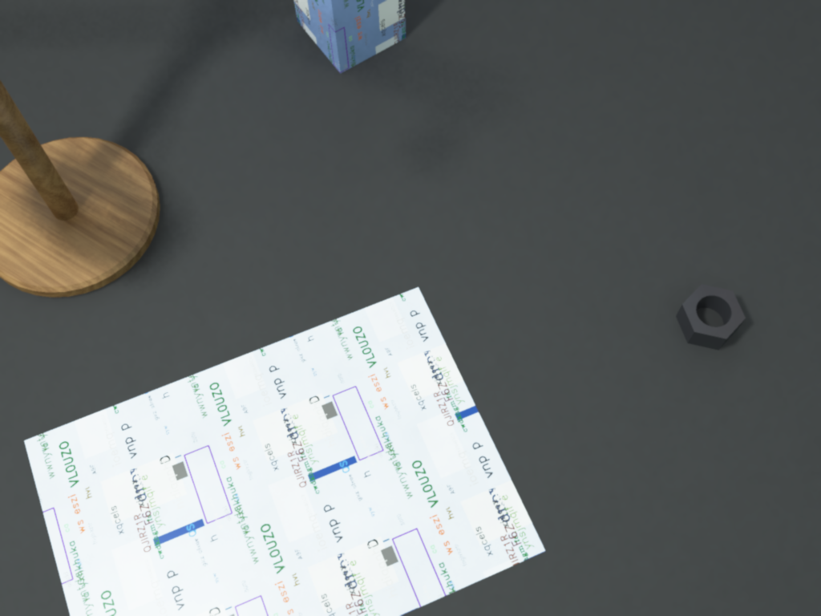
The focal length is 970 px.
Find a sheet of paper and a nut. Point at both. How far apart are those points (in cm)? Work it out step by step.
Sheet of paper: at (286, 482), depth ≈ 65.6 cm
Nut: at (717, 303), depth ≈ 69.6 cm
Difference across the image ≈ 32.7 cm
Depth difference = 69.6 − 65.6 = 4.0 cm
Distance = √(difference across the image² + depth difference²) = √(32.7² + 4.0²) = 32.9 cm
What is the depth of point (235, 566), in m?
0.633
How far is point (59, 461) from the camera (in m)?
0.665
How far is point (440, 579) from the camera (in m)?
0.627
